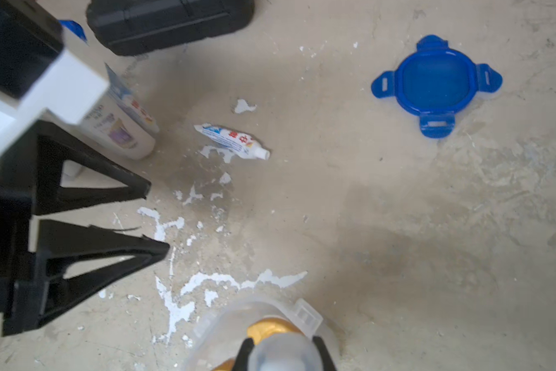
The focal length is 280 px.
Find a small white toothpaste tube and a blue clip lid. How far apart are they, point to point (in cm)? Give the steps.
Small white toothpaste tube: at (236, 141), depth ≈ 34.0 cm
Blue clip lid: at (437, 79), depth ≈ 31.4 cm
Difference across the image ≈ 23.8 cm
Depth difference = 34.0 − 31.4 = 2.6 cm
Distance = √(difference across the image² + depth difference²) = √(23.8² + 2.6²) = 23.9 cm
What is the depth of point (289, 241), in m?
0.299
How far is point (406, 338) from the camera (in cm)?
24.6
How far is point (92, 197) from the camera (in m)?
0.217
